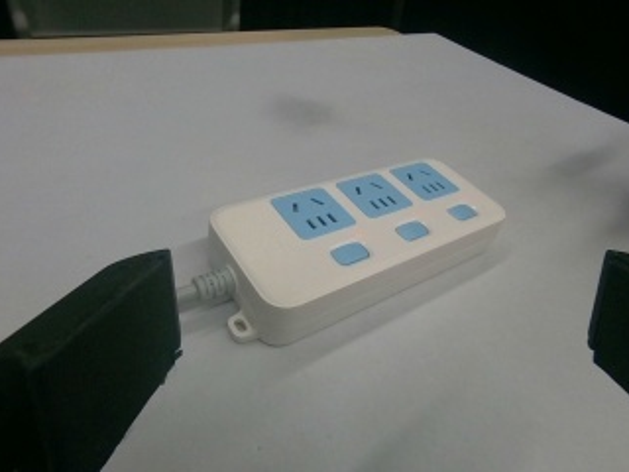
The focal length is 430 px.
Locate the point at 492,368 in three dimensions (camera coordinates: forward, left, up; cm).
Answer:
(19.5, -8.4, -6.3)

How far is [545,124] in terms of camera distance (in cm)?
44.6

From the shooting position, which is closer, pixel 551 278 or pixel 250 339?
pixel 250 339

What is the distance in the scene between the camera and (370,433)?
0.539ft

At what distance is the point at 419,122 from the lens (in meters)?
0.392

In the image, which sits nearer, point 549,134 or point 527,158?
point 527,158

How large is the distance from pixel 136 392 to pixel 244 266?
0.110m

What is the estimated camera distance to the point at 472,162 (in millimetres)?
351

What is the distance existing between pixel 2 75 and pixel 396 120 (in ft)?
1.030

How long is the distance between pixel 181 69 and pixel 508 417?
37.3cm

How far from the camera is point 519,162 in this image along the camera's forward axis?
366 mm

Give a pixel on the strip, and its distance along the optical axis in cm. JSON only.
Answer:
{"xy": [360, 240], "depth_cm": 20.8}

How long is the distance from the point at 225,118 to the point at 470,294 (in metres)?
0.225

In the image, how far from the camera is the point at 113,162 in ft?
0.886

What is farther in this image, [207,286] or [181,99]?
[181,99]

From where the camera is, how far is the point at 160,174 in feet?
0.881

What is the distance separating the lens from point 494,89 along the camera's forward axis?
506mm

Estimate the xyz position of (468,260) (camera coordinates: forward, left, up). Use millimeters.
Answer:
(253, -94, -15)
